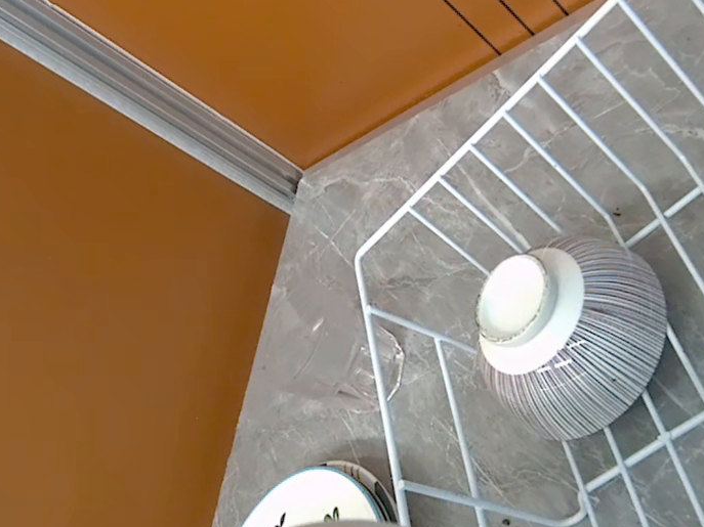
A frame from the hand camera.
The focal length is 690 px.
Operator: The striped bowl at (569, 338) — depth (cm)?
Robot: 35.0 centimeters.
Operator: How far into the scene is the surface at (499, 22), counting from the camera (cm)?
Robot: 63.6 centimeters.
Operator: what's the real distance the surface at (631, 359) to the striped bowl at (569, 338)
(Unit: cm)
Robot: 3.3 centimeters.
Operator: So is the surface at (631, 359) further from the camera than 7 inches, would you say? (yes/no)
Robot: Yes.
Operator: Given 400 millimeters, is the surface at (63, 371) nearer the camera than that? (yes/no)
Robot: No.
